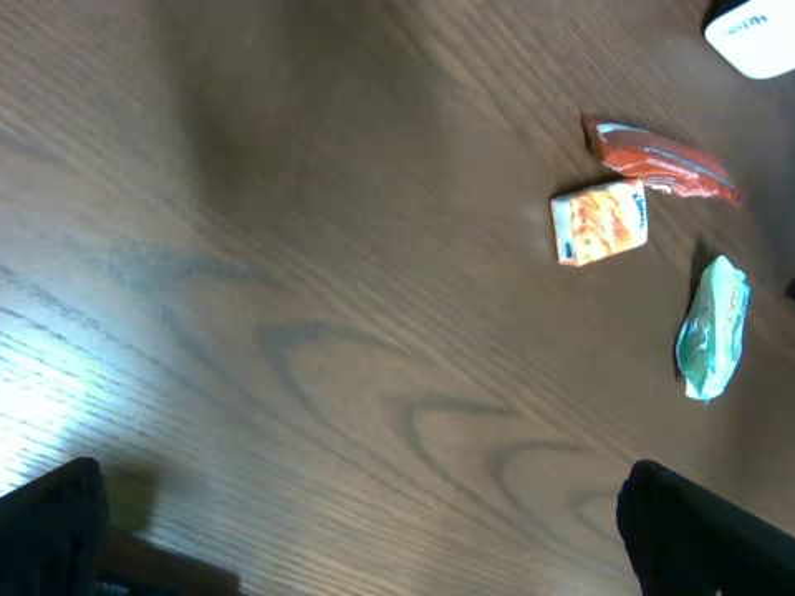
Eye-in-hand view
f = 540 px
how long is the thing, the pack
A: 125 mm
B: 67 mm
A
Teleop here, how wide is the pack so I can set the jaws?
A: 106 mm
B: 17 mm
C: 32 mm
D: 58 mm
D
What's the distance from my viewpoint to the pack?
A: 1912 mm
B: 3813 mm
C: 481 mm
D: 959 mm
C
